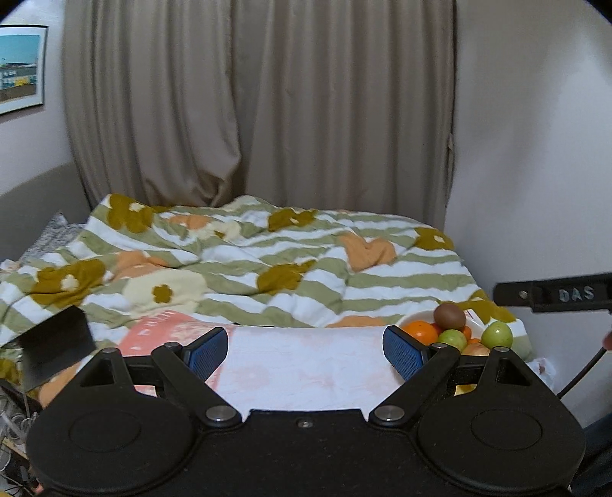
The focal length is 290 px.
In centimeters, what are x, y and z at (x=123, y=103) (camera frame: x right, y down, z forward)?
(-97.6, -86.9, 111.1)

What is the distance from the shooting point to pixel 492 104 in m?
0.865

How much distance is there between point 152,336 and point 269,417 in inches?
18.47

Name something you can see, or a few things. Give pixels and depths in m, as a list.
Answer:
- bowl (411, 317): 0.468 m

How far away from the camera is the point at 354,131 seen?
1328mm

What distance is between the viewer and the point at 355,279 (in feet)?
3.152

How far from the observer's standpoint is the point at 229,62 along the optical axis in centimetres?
106.4

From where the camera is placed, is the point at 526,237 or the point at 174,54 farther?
the point at 174,54

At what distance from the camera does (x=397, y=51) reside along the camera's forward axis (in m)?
1.078

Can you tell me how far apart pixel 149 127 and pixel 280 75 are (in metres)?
0.709

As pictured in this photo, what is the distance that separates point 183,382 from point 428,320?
1.582 ft

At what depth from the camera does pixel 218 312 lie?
0.778m

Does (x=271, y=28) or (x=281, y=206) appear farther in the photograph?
(x=281, y=206)

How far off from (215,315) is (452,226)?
122.8cm

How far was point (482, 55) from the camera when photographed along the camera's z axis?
0.817m

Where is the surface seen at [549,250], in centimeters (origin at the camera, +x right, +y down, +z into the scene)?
(78.7, -5.1, 67.4)

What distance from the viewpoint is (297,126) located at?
1334 millimetres

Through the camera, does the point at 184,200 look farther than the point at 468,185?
Yes
